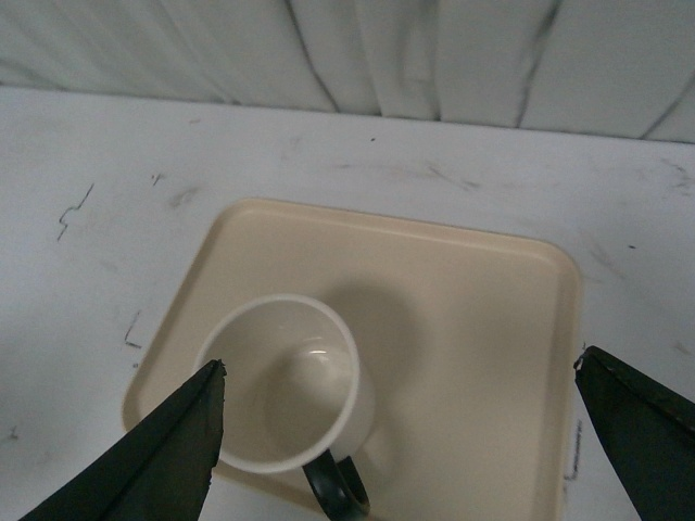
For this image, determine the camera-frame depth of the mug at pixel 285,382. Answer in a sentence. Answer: Judging by eye, the mug at pixel 285,382 is 0.311 m from the camera.
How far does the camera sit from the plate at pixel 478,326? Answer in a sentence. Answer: The plate at pixel 478,326 has a depth from the camera of 0.304 m.
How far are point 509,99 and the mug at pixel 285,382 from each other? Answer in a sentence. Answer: Measured point to point, point 509,99 and the mug at pixel 285,382 are 0.283 m apart.
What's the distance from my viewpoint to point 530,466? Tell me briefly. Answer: Measured from the camera, point 530,466 is 0.258 m away.
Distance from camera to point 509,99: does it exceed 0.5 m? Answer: no
